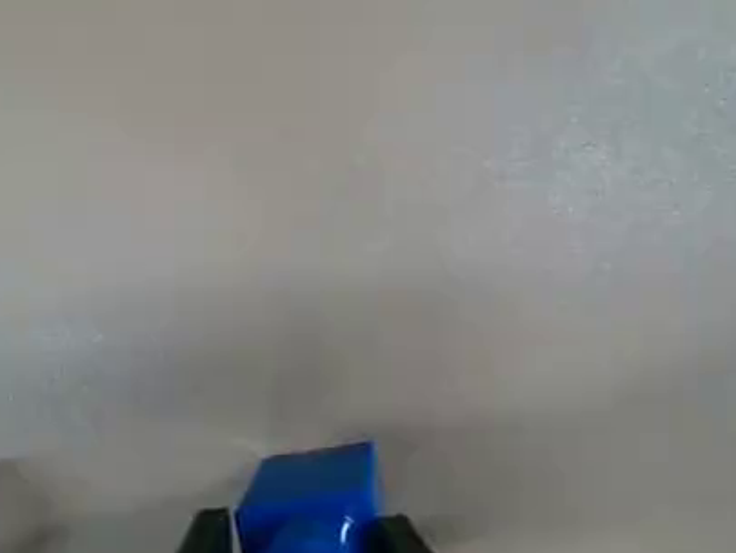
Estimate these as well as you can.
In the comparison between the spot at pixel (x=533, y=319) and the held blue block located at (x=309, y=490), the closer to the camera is the held blue block located at (x=309, y=490).
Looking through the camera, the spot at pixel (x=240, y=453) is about nineteen centimetres away.
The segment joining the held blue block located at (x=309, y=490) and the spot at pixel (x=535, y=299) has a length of seven centimetres.
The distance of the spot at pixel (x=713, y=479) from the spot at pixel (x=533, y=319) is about six centimetres.
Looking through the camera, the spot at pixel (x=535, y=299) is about eighteen centimetres away.
